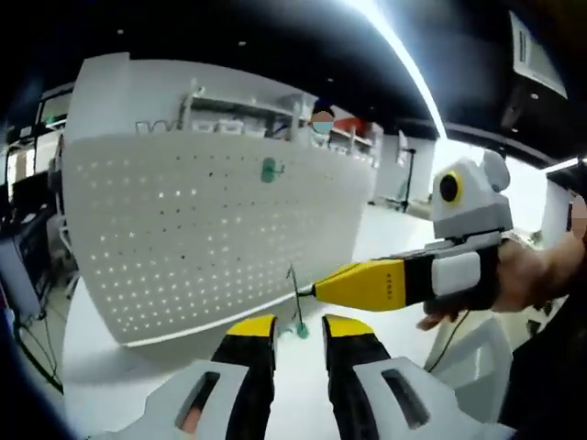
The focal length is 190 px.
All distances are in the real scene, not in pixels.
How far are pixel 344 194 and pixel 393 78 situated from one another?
11.067 feet

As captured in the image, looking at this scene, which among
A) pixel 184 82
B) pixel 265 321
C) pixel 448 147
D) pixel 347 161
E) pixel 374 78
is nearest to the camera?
pixel 265 321

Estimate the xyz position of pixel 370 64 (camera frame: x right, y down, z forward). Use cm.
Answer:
(112.1, -245.2, 207.8)

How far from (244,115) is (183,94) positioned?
39.36 inches

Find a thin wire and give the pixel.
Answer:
[300,328]

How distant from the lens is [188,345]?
28.3 centimetres

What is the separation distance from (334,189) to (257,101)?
289.9 centimetres

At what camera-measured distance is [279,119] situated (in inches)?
114.01

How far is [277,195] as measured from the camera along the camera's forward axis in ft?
1.187

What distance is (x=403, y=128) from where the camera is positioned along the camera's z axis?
173.47 inches

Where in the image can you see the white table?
(100, 357)

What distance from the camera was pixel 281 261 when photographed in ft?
1.393

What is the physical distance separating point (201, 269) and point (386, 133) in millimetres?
5727

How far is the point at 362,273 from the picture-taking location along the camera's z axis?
0.095 m

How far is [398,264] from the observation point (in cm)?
8.8

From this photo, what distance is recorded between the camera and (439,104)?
2539 millimetres

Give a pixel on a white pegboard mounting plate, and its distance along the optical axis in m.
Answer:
[202,238], 0.286 m

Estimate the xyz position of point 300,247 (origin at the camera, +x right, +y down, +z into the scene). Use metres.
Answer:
(0.008, 0.052, 0.454)

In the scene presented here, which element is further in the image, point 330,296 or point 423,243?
point 423,243

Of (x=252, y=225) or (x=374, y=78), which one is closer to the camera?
(x=252, y=225)
